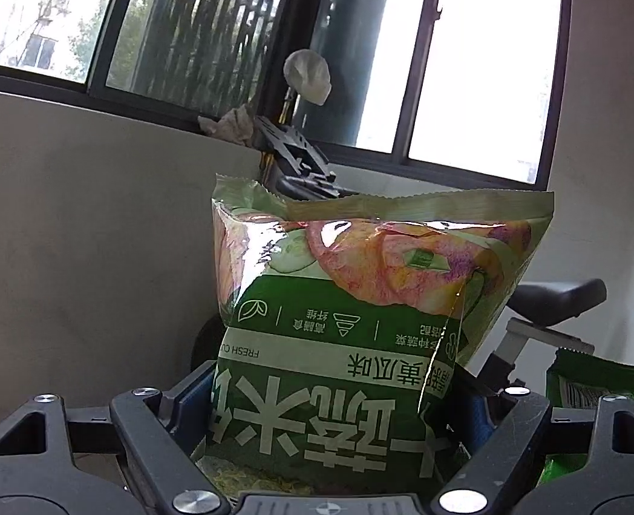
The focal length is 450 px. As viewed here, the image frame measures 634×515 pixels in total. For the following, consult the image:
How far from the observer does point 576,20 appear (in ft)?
3.54

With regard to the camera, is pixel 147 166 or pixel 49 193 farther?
pixel 147 166

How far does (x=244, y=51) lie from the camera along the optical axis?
169.4 cm

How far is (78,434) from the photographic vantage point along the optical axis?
0.09 metres

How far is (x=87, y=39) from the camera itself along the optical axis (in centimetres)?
108.7

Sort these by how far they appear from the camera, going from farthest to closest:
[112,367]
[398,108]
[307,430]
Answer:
[398,108]
[112,367]
[307,430]

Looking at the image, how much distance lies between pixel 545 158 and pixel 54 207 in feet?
4.55

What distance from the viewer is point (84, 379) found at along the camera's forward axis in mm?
1158

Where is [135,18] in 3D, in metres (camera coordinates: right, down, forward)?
(-0.583, -0.755, 1.224)

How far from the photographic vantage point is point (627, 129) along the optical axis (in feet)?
3.29

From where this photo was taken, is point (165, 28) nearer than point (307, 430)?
No

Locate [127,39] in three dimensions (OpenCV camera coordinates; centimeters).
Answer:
(-59.7, -68.1, 122.5)

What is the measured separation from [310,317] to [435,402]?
0.128 feet

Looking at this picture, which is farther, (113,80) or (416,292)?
(113,80)

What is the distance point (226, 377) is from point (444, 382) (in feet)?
0.19

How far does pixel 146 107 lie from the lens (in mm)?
1277

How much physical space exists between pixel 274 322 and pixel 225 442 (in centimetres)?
3.5

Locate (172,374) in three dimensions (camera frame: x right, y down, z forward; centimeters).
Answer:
(-48.9, 39.3, 145.7)

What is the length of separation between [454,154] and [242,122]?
2.400 feet

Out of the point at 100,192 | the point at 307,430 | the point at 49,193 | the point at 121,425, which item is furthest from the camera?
the point at 100,192

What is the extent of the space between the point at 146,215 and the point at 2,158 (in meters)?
0.48

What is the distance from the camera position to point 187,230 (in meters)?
1.40

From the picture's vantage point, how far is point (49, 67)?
3.366 feet
